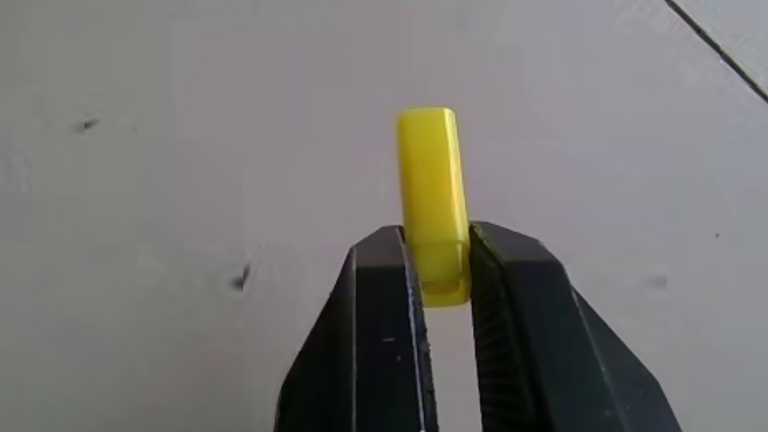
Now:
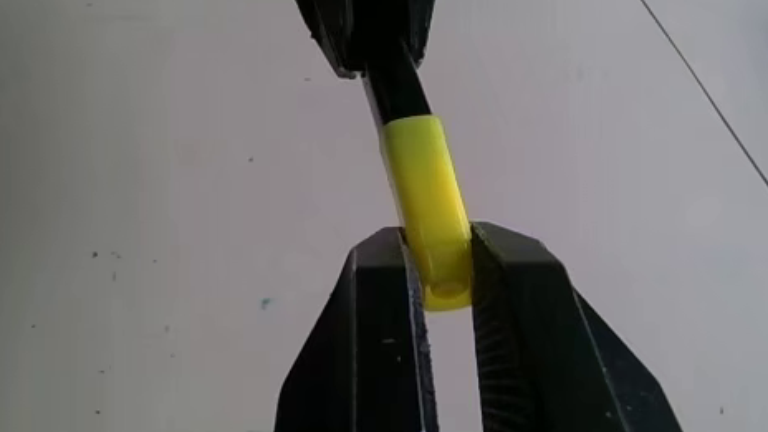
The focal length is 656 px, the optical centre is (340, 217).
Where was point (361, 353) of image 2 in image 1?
on the gripper
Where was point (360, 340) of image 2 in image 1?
on the gripper
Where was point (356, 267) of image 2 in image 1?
on the gripper
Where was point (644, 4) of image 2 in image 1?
out of view
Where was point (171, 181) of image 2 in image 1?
out of view
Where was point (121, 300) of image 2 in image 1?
out of view
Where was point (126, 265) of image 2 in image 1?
out of view
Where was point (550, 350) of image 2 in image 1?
on the gripper
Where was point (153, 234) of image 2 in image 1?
out of view
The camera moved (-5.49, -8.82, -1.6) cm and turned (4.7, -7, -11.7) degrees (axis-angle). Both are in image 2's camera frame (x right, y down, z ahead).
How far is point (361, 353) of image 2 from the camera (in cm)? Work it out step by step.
Same point in image 1: it moves with the camera, so can't triangulate
Estimated depth ≈ 6.7 cm
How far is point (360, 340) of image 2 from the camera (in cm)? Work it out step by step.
Same point in image 1: it moves with the camera, so can't triangulate
Estimated depth ≈ 6.8 cm
